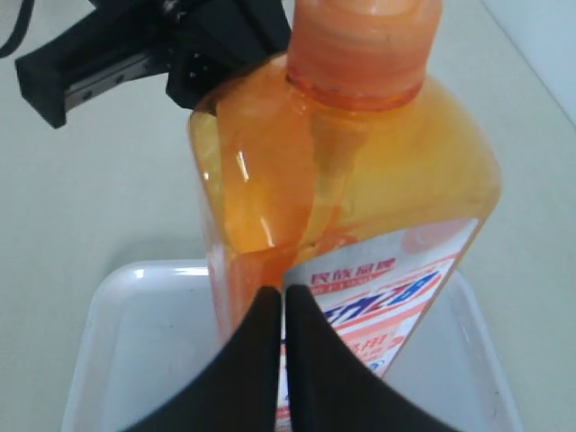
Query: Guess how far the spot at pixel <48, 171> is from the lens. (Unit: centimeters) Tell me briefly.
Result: About 38 cm from the camera.
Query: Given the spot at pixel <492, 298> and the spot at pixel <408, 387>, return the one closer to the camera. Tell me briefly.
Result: The spot at pixel <408, 387> is closer to the camera.
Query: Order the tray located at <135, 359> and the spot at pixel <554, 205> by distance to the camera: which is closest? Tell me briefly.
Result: Pretty sure it's the tray located at <135, 359>.
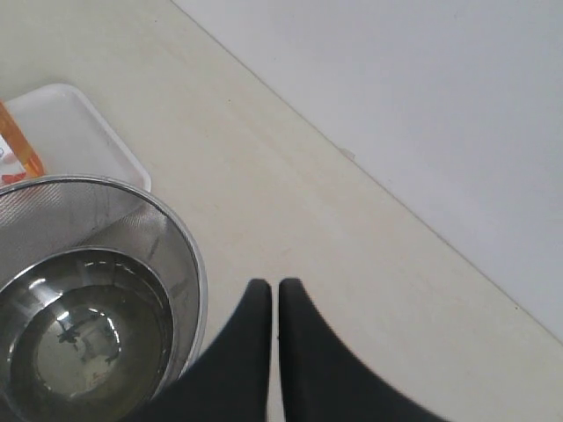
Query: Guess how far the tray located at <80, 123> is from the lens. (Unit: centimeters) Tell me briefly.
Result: About 48 cm from the camera.
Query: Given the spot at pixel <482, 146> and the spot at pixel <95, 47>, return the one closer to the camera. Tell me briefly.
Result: The spot at pixel <482, 146> is closer to the camera.
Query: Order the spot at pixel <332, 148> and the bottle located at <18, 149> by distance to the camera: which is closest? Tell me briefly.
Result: Pretty sure it's the bottle located at <18, 149>.
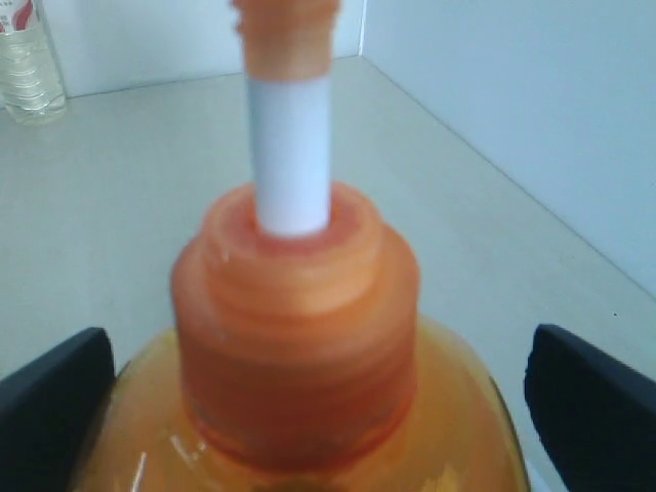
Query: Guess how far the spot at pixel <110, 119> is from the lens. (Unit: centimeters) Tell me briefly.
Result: About 58 cm from the camera.
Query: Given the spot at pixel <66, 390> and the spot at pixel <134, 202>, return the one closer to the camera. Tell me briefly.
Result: The spot at pixel <66, 390> is closer to the camera.
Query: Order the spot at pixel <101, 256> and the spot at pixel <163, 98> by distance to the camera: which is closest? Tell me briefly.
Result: Pretty sure it's the spot at pixel <101, 256>.
